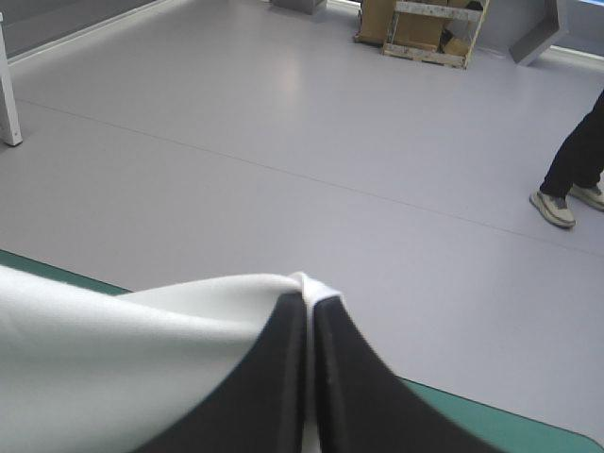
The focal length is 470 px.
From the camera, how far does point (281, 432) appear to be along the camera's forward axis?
0.063 meters

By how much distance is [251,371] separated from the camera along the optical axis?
0.082 meters

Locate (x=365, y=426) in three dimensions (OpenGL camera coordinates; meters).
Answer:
(0.009, -0.031, -0.065)

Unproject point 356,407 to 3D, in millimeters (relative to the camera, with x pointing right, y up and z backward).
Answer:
(8, -30, -70)

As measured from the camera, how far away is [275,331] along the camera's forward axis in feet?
0.316

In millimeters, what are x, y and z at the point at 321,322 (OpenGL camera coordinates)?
(4, -25, -101)

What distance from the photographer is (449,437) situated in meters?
0.062

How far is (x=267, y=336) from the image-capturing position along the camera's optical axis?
0.094 meters

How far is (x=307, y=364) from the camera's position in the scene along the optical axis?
109 mm

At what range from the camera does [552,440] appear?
0.523 m

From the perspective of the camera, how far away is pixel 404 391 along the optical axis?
76 mm

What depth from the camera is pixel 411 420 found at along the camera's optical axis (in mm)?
66
